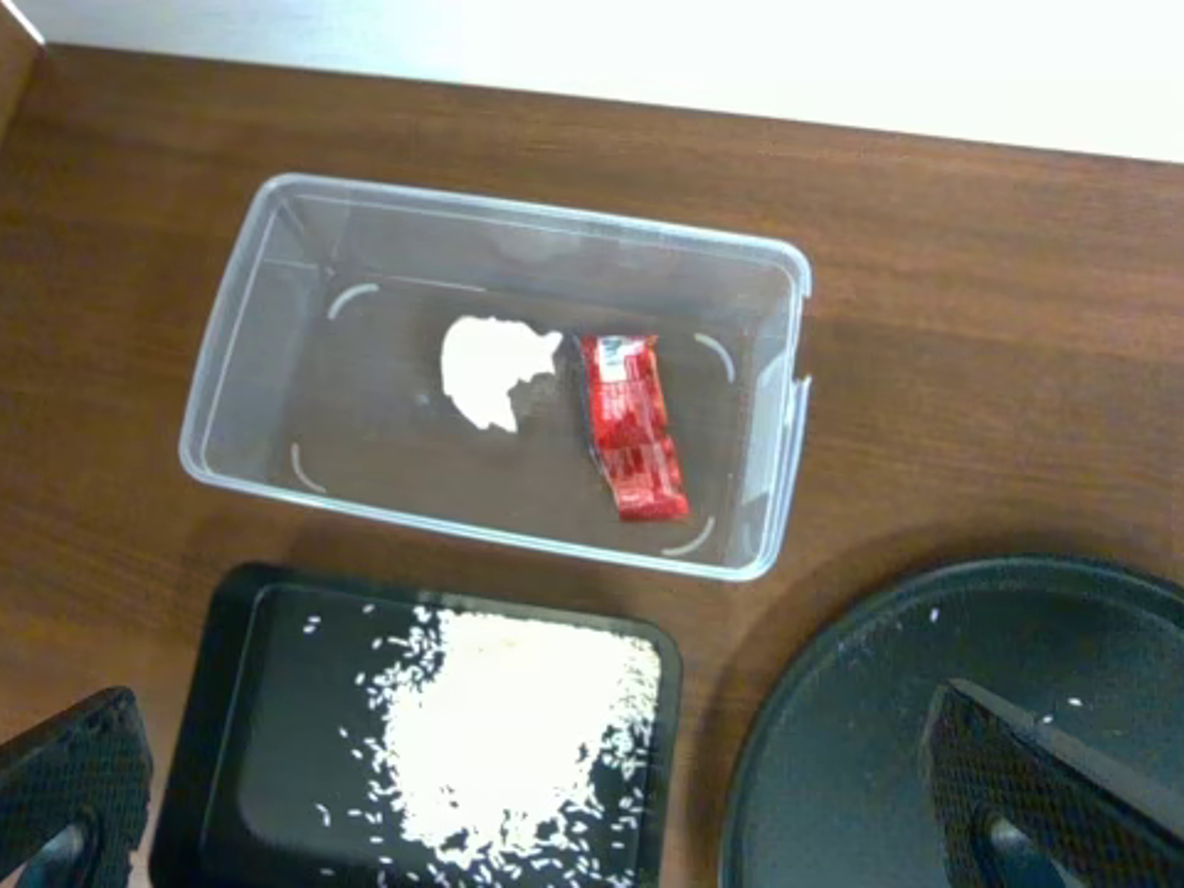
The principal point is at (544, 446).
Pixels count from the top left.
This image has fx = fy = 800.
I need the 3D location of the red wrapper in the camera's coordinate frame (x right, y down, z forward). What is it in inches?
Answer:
2.1, -0.1, 19.6
